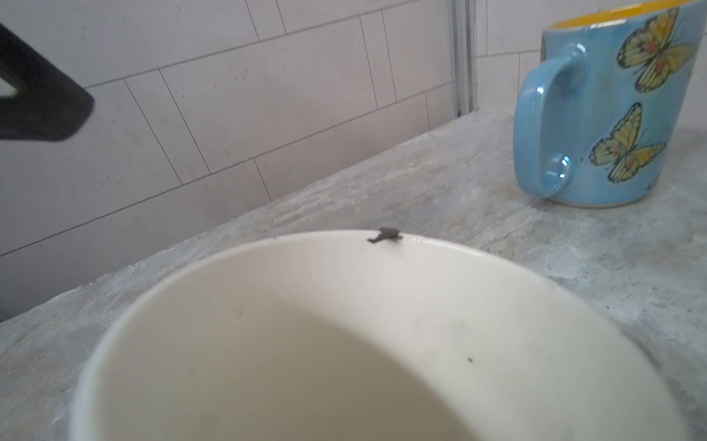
Input: Give the depth of pixel <121, 258> relative to the camera. I need it in centimeters. Round it. Don't use digits.
Output: forty-one centimetres
Input: Give the depth of pixel <148, 63> relative to the camera. I need it in centimeters. Round it. Don't use digits.
Output: thirty-seven centimetres
Input: Give the depth of pixel <238, 169> relative to the camera. I need it in centimeters. Round it. Don't use digits.
Output: forty-four centimetres
Input: Give the depth of pixel <554, 215> relative to the camera. I need it in centimeters. Round it. Don't use digits.
Output: twenty-three centimetres
Input: Give the depth of pixel <512, 87> relative to the camera. I need it in centimeters. Round it. Don't use digits.
Output: forty-eight centimetres
